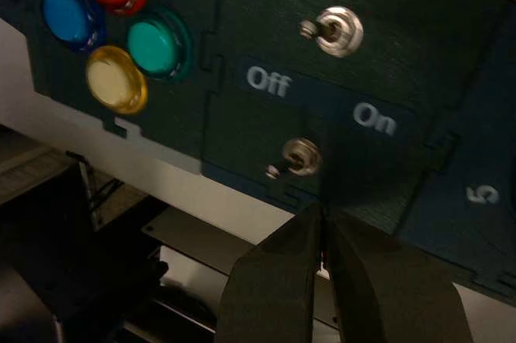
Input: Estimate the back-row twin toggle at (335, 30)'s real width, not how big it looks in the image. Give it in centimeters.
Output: approx. 1.9 centimeters
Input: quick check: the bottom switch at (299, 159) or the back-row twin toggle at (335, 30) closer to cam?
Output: the back-row twin toggle
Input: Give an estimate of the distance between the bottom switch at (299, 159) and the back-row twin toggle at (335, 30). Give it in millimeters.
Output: approx. 56 millimeters
